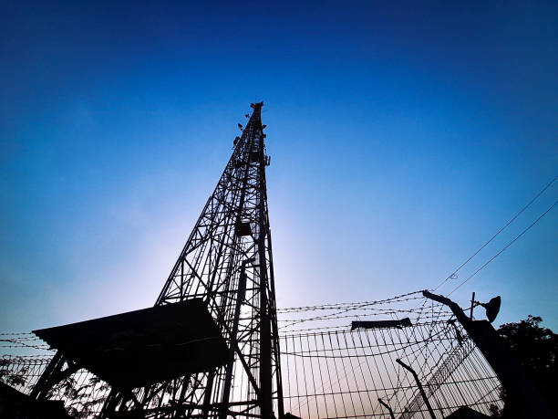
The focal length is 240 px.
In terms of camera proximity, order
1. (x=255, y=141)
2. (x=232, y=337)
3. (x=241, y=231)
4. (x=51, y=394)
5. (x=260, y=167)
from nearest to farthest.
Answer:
(x=232, y=337)
(x=51, y=394)
(x=241, y=231)
(x=260, y=167)
(x=255, y=141)

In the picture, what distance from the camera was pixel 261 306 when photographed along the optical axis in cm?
713

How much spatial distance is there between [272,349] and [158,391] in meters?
3.27

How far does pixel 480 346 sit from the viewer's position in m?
6.06

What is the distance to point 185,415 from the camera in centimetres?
580

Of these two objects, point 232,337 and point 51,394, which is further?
point 51,394

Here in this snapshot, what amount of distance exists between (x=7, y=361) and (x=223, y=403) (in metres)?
11.4

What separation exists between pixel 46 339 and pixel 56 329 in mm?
582

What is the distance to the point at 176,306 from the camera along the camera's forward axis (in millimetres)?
5887

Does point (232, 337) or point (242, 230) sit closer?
point (232, 337)

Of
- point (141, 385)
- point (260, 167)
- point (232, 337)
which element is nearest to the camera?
point (232, 337)

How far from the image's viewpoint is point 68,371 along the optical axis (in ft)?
20.0

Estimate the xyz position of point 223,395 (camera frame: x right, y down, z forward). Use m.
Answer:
(-0.96, 3.24, 4.11)

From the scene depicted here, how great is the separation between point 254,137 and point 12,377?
54.4 feet

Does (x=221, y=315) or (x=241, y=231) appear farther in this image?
(x=241, y=231)

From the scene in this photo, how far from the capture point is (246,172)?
1384 centimetres

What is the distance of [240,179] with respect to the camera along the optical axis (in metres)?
13.3

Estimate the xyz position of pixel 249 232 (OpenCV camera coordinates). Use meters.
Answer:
(-1.48, 1.14, 11.84)

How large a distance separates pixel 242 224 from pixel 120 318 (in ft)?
20.4

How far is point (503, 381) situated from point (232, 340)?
21.0 feet

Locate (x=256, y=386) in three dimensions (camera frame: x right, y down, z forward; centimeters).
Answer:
(-54, 430, 574)

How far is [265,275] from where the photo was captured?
8227mm

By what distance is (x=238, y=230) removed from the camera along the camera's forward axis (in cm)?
1146
